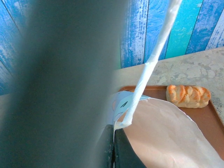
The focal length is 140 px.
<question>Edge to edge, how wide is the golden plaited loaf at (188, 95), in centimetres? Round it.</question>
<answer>Looks like 6 cm.</answer>
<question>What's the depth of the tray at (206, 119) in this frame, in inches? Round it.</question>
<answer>14 in, roughly.</answer>
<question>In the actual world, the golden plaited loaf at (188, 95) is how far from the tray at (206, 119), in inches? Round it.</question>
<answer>Looks like 3 in.</answer>
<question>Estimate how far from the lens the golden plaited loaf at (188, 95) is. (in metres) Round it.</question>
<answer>The depth is 0.37 m.</answer>
